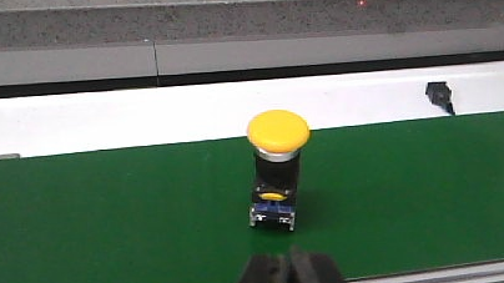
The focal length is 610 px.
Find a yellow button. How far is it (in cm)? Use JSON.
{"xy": [277, 131], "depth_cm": 36.2}
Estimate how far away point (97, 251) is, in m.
0.386
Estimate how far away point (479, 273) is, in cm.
39.0
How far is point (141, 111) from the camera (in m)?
0.610
